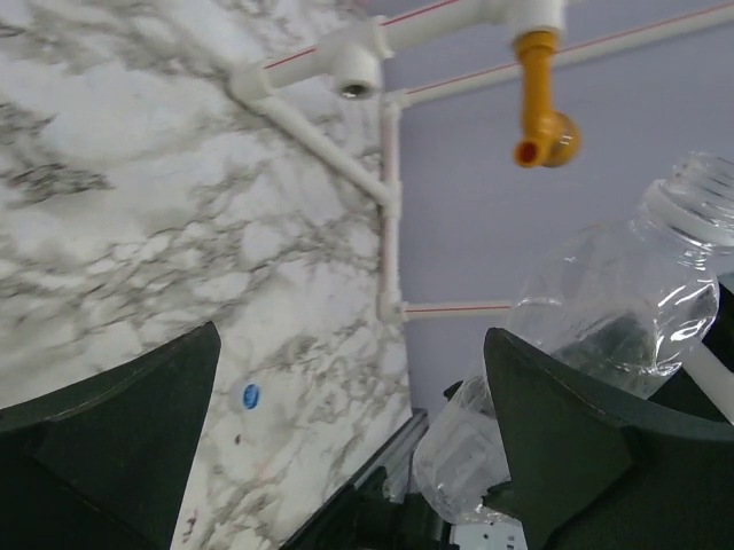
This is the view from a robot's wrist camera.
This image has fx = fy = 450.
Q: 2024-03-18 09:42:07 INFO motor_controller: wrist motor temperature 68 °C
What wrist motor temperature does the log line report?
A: The log line reports a wrist motor temperature of 68 °C.
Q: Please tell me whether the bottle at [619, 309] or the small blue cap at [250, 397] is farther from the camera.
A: the small blue cap
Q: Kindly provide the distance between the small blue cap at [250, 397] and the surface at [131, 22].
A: about 342 mm
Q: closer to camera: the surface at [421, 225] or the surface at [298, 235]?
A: the surface at [298, 235]
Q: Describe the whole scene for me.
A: A marble-patterned surface with grey veins fills the left side, with a small blue object lying on it. White pipes with red lines and a yellow-orange fitting run across the top and middle, in front of a plain greyish background. A clear plastic bottle is on the right, and two dark gripper fingers reach in from the bottom corners.
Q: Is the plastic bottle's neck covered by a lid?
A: No, it's open.
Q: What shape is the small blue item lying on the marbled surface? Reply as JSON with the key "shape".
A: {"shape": "round"}
